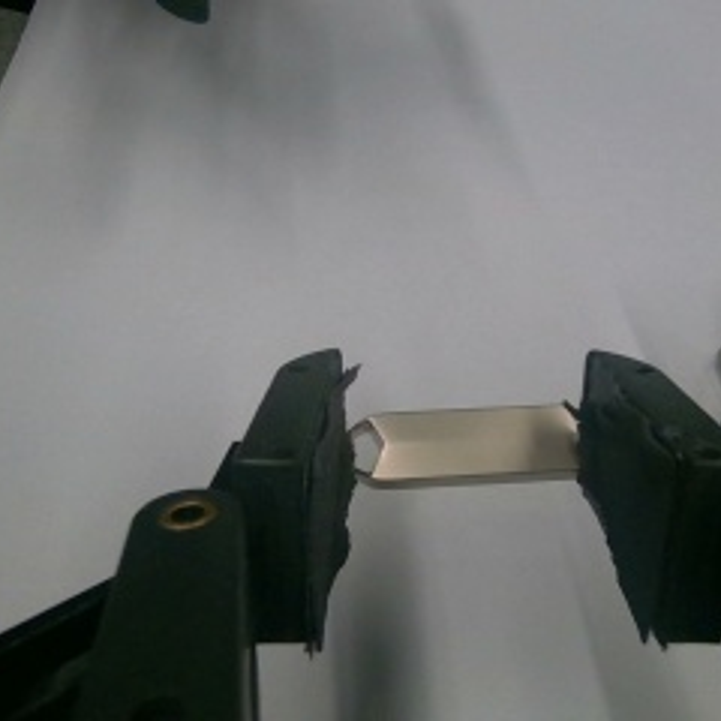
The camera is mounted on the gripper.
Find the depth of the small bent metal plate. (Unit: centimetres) Approximately 9.0cm.
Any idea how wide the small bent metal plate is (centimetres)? I'd estimate 1.0cm.
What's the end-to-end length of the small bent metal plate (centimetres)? I'd put the small bent metal plate at 3.1cm.
